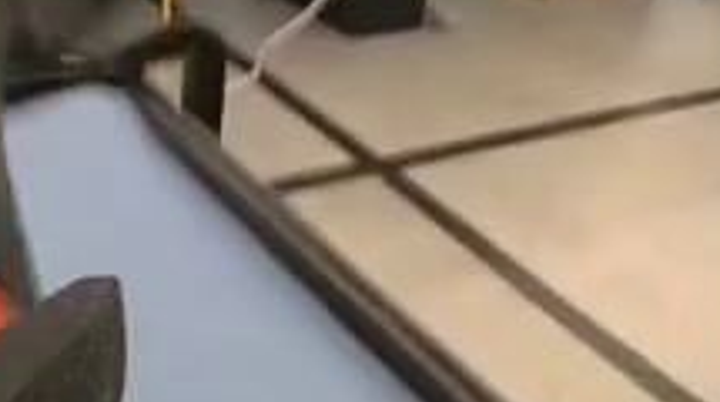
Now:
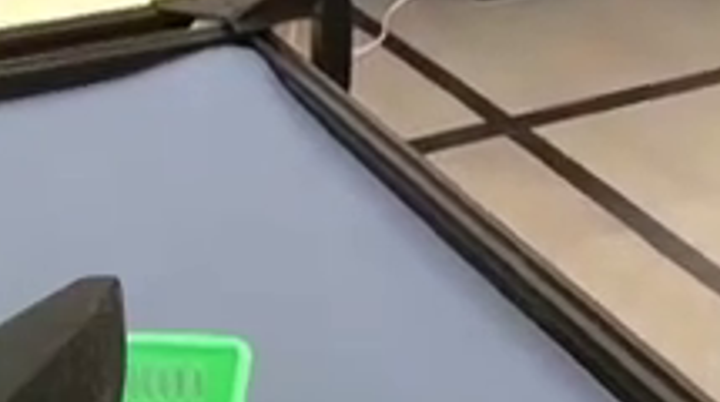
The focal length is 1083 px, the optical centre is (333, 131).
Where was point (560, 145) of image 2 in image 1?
[429, 187]
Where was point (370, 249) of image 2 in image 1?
[238, 304]
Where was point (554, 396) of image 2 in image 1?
out of view
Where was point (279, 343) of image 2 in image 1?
out of view
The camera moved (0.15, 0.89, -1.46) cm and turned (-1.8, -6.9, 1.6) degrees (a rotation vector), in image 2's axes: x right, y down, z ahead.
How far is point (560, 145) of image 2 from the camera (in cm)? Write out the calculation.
In image 1: (429, 187)
Lens distortion: small
Without the rotation = (429, 187) rotated by (1.8, 6.9, -1.6) degrees = (563, 149)
Parallax in y = 149 - 145 = 4 px, too small to triangulate
Estimated depth ≈ 231.6 cm
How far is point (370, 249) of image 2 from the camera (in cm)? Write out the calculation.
In image 1: (238, 304)
Lens distortion: small
Without the rotation = (238, 304) rotated by (1.8, 6.9, -1.6) degrees = (373, 270)
Parallax in y = 270 - 249 = 21 px
Pixels from centre = 270 - 131 = 139 px
Depth = (focal length × move down - pixels from centre × move ahead) / parallax = (1083 × 0.89 - 139 × (-1.46)) / 21 = (963.87 - (-202.94)) / 21 = 1166.81 / 21 = 55.6 cm
